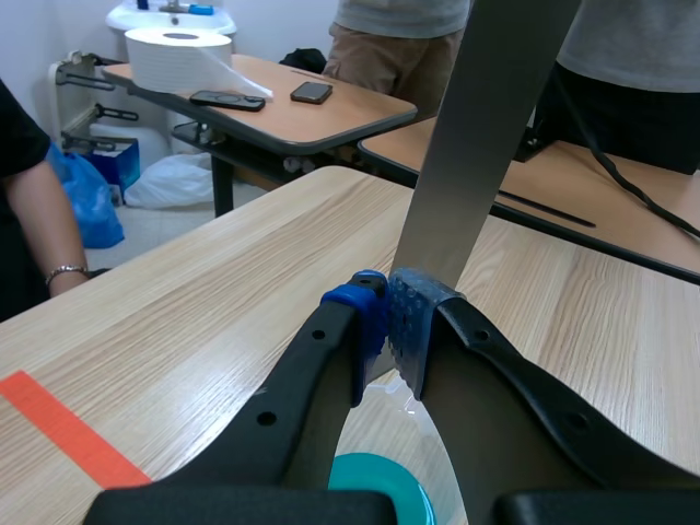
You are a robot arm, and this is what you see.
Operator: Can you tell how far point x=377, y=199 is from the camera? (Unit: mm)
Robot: about 630 millimetres
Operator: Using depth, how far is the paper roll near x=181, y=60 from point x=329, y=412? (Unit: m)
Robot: about 1.033 metres
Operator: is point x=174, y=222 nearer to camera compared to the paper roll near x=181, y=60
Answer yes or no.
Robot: no
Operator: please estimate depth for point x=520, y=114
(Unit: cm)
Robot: about 12.7 centimetres
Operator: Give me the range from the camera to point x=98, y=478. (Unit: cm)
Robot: about 26.7 centimetres
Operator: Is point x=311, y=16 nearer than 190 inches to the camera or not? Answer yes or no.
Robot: yes
